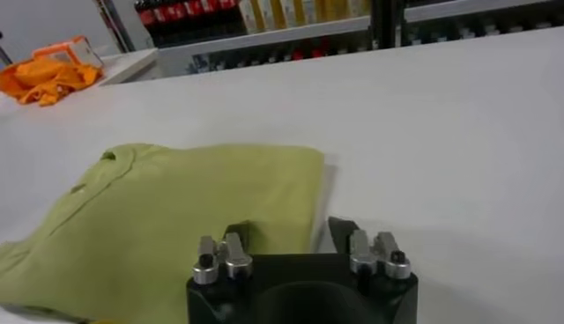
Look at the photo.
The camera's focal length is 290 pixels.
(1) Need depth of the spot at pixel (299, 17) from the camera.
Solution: About 97.6 cm.
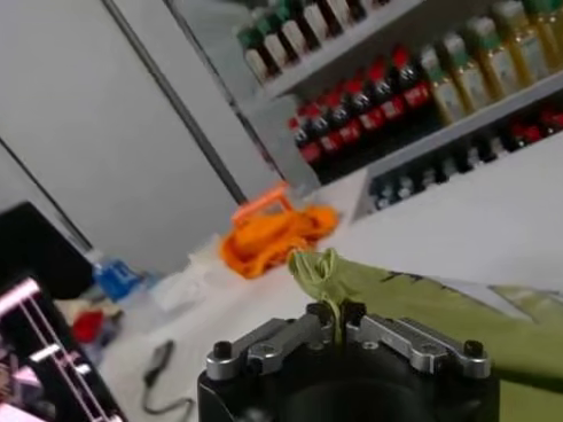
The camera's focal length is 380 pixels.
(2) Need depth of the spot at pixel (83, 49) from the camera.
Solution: About 190.5 cm.
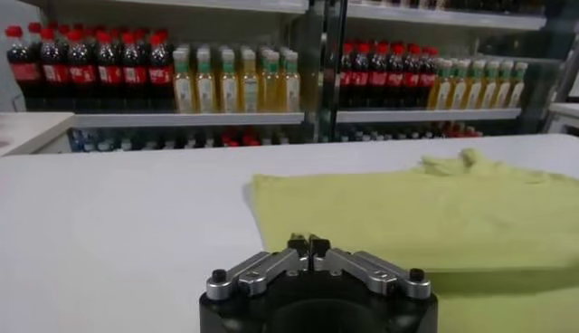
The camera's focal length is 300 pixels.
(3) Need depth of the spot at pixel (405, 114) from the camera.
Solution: About 115.4 cm.
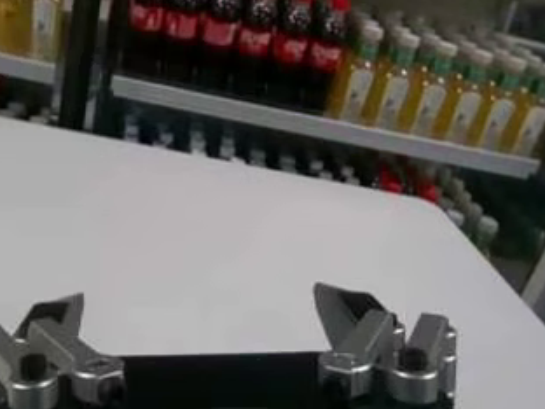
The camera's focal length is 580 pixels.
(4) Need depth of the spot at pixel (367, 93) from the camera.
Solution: About 118.7 cm.
